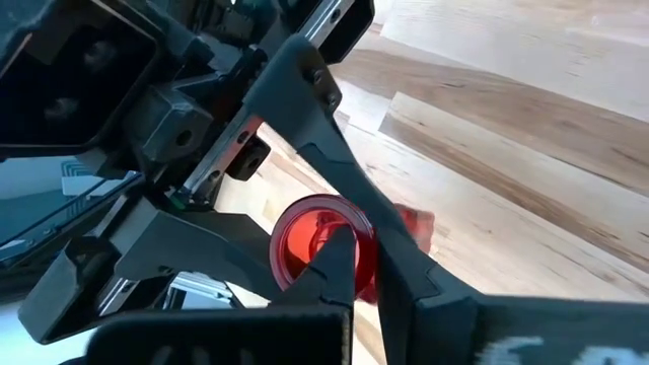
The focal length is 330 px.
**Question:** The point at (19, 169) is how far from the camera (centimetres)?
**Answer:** 128.2 cm.

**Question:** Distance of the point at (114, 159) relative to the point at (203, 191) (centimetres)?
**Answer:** 3.3 cm.

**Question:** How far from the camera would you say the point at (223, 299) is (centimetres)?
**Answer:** 50.6 cm.

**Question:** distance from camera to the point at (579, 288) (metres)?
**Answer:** 0.238 m.

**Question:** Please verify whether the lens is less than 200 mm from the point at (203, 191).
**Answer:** Yes.

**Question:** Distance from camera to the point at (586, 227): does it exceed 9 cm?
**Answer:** Yes.

